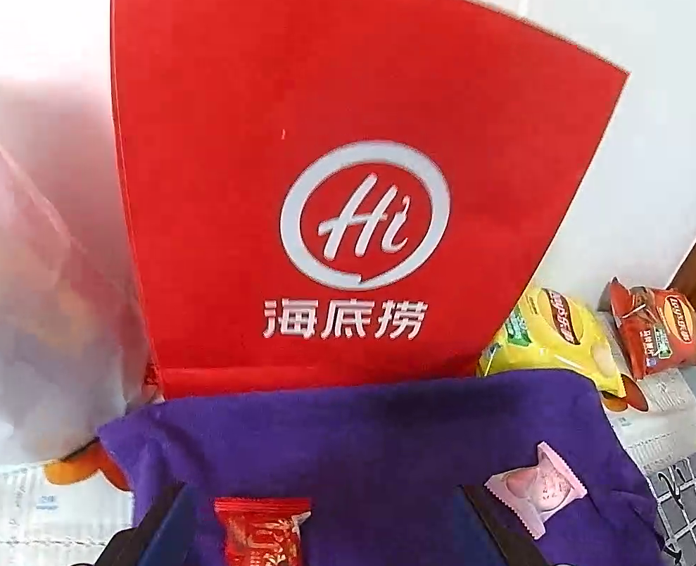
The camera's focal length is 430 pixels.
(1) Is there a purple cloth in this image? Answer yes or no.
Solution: Yes
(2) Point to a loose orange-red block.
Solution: Not visible
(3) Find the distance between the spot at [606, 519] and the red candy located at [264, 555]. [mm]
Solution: 256
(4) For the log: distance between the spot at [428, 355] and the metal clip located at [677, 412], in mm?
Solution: No metal clip visible
